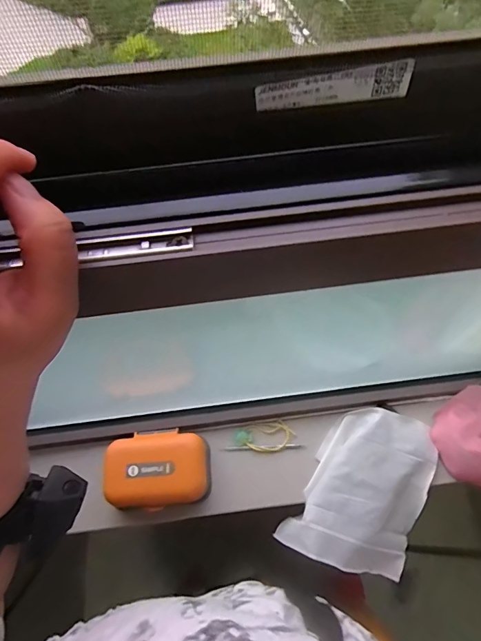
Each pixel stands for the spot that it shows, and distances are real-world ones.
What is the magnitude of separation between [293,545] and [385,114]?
459mm

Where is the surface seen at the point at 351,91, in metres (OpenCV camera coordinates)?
(0.054, -0.112, 0.200)

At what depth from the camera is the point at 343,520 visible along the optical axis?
48.2 centimetres

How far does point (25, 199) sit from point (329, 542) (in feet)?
1.55

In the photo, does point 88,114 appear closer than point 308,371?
Yes

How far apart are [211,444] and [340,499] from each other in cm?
17.0

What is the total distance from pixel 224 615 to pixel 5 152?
28.6 cm

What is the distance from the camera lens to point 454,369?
538 millimetres

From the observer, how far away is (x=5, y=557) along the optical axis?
0.30m

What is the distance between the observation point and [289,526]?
50.1cm

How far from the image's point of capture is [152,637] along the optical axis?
0.23 metres

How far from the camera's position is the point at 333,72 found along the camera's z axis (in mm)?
191

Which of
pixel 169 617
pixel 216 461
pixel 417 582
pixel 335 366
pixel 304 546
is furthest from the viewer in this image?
pixel 417 582

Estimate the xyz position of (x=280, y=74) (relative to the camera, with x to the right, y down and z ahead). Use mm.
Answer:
(19, -114, 189)

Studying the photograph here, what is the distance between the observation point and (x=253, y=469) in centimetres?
52.4

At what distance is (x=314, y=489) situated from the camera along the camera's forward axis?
19.83 inches

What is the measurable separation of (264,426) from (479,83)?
1.422ft

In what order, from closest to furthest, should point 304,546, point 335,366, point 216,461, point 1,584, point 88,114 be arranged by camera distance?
point 88,114
point 1,584
point 304,546
point 216,461
point 335,366

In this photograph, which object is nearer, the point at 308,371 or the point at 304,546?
the point at 304,546

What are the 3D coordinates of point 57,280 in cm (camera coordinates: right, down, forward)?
(-7.8, -1.7, 17.4)

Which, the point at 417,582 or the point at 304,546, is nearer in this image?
the point at 304,546

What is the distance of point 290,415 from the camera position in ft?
1.80

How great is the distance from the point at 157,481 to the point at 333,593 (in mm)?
761
